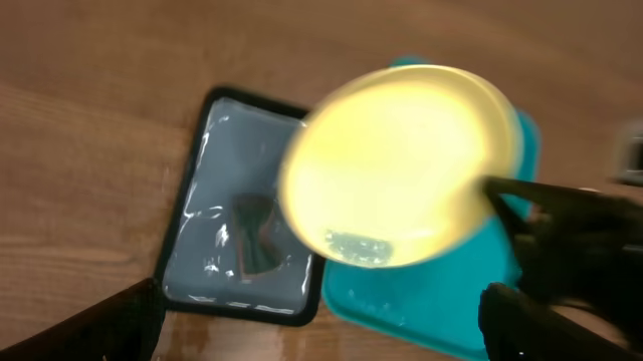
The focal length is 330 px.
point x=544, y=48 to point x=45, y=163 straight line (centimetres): 84
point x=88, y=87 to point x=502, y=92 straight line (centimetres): 65
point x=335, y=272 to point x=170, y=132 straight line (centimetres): 28
